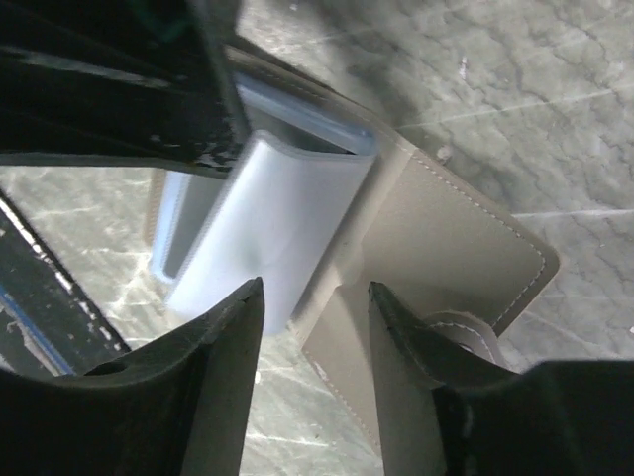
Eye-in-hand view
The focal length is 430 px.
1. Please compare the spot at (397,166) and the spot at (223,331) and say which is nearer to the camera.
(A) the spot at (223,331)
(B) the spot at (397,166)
A
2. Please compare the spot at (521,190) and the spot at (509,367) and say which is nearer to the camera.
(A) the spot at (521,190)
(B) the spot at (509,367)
A
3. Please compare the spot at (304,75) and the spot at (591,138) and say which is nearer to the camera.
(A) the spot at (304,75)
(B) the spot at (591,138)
B
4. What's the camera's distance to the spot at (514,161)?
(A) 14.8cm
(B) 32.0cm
A
